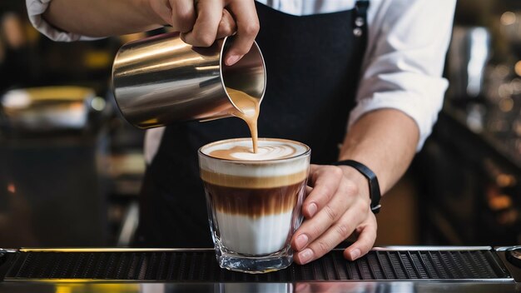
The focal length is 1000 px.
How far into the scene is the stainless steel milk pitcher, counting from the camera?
80.1 cm
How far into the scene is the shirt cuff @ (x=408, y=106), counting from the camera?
101.0 cm
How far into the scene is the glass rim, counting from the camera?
73.1 cm
